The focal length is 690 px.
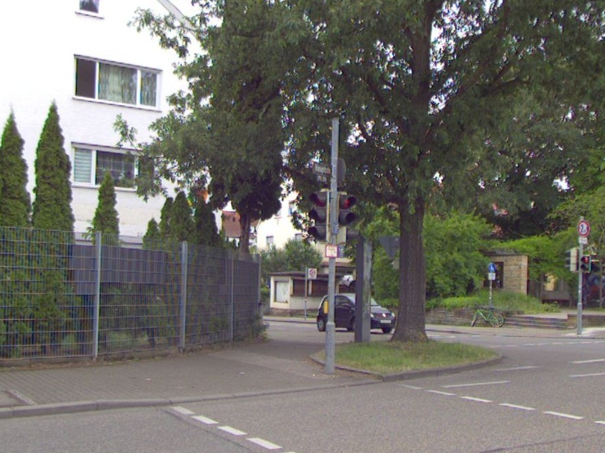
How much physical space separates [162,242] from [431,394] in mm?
6716

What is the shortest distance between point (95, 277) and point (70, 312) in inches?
29.2

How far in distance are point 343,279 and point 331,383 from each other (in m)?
39.8

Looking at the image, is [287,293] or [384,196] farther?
[287,293]

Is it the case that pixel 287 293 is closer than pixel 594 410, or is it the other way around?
pixel 594 410

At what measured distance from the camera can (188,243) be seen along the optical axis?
14.2m

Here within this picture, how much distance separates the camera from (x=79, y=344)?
11.7 metres

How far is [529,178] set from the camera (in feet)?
149

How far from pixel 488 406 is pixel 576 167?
39.3 meters

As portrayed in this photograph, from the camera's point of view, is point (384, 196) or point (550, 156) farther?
point (550, 156)

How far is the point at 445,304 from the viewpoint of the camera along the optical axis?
1368 inches

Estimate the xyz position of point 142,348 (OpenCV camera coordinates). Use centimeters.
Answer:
(-301, 221, 1256)

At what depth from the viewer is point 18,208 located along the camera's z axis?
10769mm

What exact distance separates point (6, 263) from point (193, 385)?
377 centimetres

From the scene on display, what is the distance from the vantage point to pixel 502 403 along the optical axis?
8.85 meters

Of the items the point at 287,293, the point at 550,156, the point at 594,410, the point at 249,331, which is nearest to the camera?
the point at 594,410

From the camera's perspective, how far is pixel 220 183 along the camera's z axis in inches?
722

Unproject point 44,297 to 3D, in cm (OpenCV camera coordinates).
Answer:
(-421, 111, 1083)

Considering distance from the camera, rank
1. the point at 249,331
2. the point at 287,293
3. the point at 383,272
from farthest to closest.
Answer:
the point at 287,293 > the point at 383,272 > the point at 249,331

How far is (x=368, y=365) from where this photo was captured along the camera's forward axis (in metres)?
11.6

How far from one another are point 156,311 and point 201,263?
2047 millimetres

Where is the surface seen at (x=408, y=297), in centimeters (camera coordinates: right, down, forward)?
(237, 158, 1578)

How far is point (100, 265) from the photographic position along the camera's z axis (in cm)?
1167
